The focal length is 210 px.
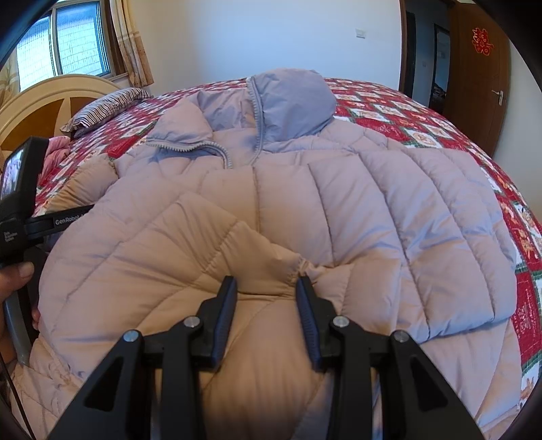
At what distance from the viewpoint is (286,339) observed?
0.08m

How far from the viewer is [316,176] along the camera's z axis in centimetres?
14.6

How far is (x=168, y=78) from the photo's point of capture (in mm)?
1533

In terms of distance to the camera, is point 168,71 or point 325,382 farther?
point 168,71

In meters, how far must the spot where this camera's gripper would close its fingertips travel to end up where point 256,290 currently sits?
0.02

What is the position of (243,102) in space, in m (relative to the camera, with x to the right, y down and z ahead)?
(-0.031, -0.192, 0.265)

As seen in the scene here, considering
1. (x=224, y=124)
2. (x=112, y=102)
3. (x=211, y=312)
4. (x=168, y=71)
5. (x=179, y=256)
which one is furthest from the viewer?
(x=168, y=71)

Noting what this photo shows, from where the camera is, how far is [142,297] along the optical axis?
9.0cm

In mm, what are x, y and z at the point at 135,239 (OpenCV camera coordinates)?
(-78, 5, 109)

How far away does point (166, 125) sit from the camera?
20.8 cm

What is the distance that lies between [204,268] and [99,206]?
113 millimetres

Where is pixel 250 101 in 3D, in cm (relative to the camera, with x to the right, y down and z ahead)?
(-2.0, -18.9, 26.1)

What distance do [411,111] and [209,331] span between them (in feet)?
2.20

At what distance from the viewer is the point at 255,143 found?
0.22 metres

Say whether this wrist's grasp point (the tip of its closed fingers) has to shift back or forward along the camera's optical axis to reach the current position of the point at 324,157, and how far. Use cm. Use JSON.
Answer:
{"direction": "forward", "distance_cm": 5.0}

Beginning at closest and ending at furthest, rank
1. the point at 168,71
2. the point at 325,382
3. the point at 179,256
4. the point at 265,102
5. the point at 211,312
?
the point at 325,382, the point at 211,312, the point at 179,256, the point at 265,102, the point at 168,71

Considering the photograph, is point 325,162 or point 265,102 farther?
point 265,102

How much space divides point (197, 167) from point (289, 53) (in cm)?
196.2

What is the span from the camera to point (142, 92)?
100.6 centimetres

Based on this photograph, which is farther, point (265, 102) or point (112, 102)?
point (112, 102)

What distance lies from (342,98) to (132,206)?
574 mm

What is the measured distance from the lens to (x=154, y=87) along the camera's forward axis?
55.00 inches

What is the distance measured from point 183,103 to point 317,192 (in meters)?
0.24

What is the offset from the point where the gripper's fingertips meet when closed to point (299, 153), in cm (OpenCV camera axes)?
(3.3, -11.4, 6.4)

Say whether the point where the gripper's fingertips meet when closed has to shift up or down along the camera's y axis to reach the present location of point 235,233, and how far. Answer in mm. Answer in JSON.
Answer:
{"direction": "up", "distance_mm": 35}

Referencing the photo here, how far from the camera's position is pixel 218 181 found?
150mm

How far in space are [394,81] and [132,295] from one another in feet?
7.82
